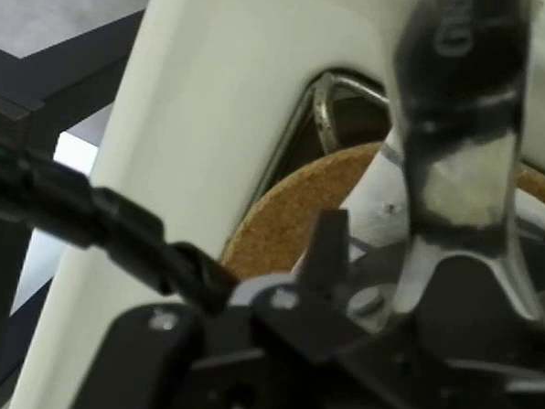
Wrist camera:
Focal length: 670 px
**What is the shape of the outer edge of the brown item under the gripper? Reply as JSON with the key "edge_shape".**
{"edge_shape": "curved"}

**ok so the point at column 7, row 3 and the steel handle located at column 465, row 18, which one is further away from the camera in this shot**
The point at column 7, row 3.

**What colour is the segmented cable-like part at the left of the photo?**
Black

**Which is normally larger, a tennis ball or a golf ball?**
A tennis ball

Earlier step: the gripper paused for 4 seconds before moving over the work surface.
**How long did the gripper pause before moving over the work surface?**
The gripper paused for 4 seconds.

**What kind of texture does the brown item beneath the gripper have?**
Speckled and grainy, like cork

